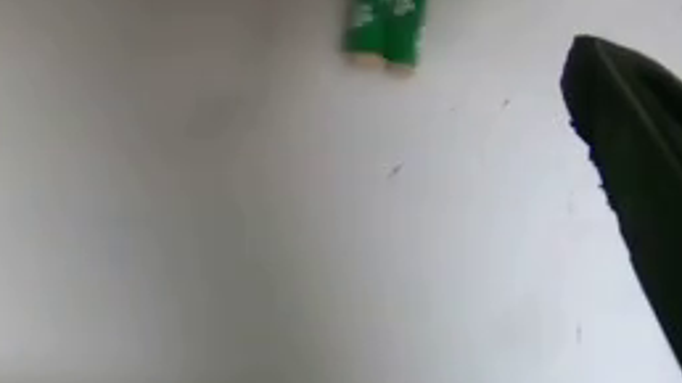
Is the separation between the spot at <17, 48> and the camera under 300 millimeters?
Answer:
yes
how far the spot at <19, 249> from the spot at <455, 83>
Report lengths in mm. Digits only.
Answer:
107
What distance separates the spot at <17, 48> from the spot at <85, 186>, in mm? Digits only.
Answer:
35
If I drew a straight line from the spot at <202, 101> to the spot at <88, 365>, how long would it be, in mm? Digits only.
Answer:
71
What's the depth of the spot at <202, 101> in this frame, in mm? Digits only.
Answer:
192
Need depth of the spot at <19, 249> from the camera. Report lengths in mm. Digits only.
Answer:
196
